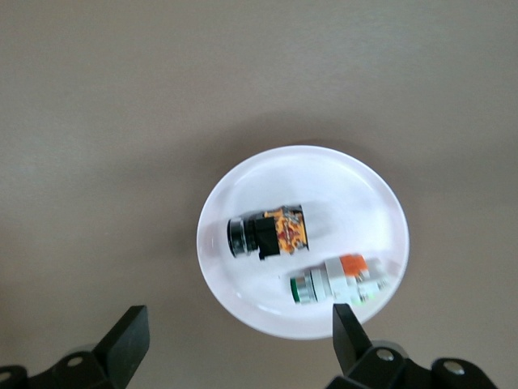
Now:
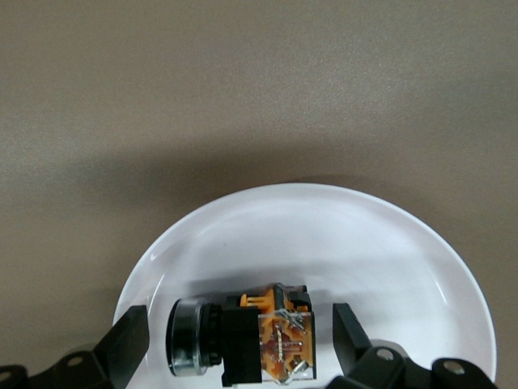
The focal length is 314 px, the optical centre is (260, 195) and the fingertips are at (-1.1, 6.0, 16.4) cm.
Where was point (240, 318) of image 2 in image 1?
[265, 223]
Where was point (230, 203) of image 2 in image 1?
[252, 161]
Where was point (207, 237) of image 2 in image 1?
[241, 183]
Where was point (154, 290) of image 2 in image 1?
[215, 217]
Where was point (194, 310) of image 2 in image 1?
[240, 223]
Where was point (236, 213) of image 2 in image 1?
[257, 167]
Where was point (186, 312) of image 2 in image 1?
[236, 224]
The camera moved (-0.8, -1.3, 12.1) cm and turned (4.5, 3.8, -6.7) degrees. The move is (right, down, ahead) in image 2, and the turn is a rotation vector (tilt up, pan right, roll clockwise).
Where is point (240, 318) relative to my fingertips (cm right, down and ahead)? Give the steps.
Same point in image 1: (265, 223)
Lens distortion: small
Without the rotation = (265, 223) rotated by (-4.5, -3.8, 6.7) degrees = (239, 247)
Shift in y = 247 - 318 = -71 px
Pixels from centre = 247 - 195 = 52 px
Depth = (focal length * move down - pixels from centre * move ahead) / shift = (314 * (-1.3) - 52 * 12.1) / (-71) = (-408.2 - 629.2) / (-71) = -1037.4 / (-71) = 14.6 cm
Right of the camera = (x - centre x) * depth / focal length = (240 - 260) * 14.6 / 314 = -0.9 cm
Down from the camera = (y - centre y) * depth / focal length = (318 - 195) * 14.6 / 314 = 5.7 cm
From the fingertips = (right, down, depth) - fingertips = (-0.9, 5.7, 14.6) - (-1.1, 6.0, 16.4) = (0.2, -0.3, -1.8) cm
Between the fingers? yes
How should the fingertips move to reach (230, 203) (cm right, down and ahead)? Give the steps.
Same point in image 1: (252, 161)
Lens distortion: small
Without the rotation = (252, 161) rotated by (-4.5, -3.8, 6.7) degrees = (234, 184)
Shift in y = 184 - 203 = -19 px
Pixels from centre = 184 - 195 = -11 px
Depth = (focal length * move down - pixels from centre * move ahead) / shift = (314 * (-1.3) - (-11) * 12.1) / (-19) = (-408.2 - (-133.1)) / (-19) = -275.1 / (-19) = 14.5 cm
Right of the camera = (x - centre x) * depth / focal length = (230 - 260) * 14.5 / 314 = -1.4 cm
Down from the camera = (y - centre y) * depth / focal length = (203 - 195) * 14.5 / 314 = 0.4 cm
From the fingertips = (right, down, depth) - fingertips = (-1.4, 0.4, 14.5) - (-1.1, 6.0, 16.4) = (-0.3, -5.6, -1.9) cm
Between the fingers? no
